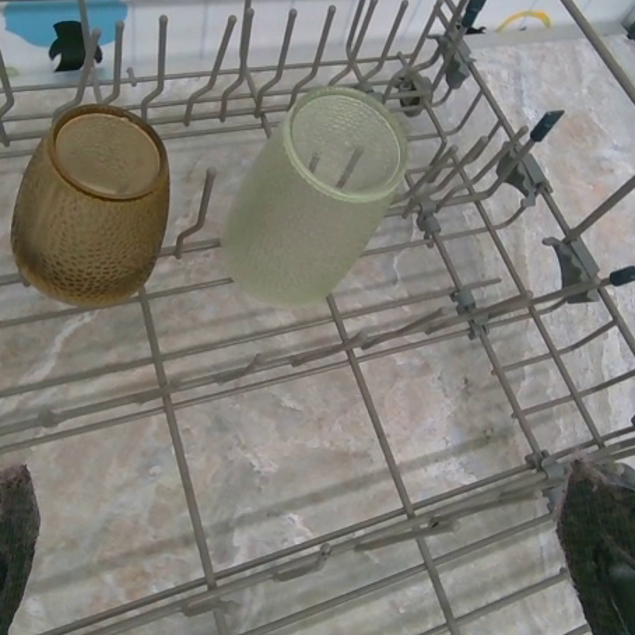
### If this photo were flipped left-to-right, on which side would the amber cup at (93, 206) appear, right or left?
right

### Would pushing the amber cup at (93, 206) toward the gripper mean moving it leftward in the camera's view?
no

